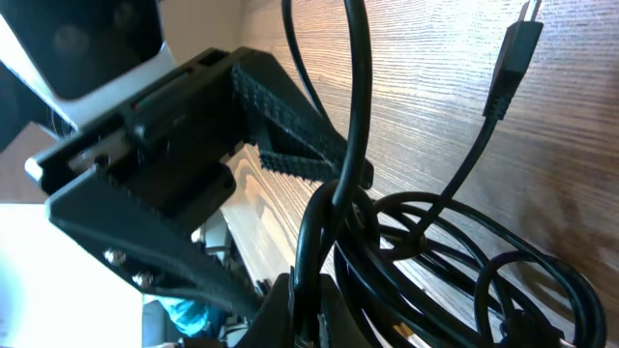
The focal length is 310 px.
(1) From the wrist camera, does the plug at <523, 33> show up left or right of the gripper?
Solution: Going by the photo, right.
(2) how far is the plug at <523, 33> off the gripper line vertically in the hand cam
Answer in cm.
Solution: Offset is 7.1 cm up.
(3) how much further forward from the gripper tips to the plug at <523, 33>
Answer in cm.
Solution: Around 7.2 cm to go.
